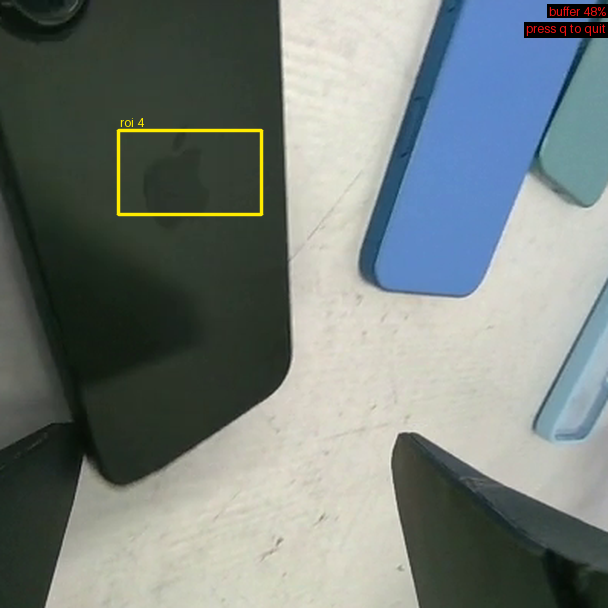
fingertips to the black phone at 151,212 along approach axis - 30 mm
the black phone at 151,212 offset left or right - 18 mm left
